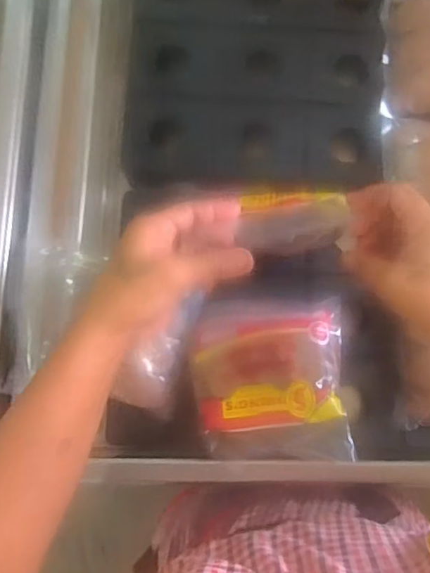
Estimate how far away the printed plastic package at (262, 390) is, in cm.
48.0
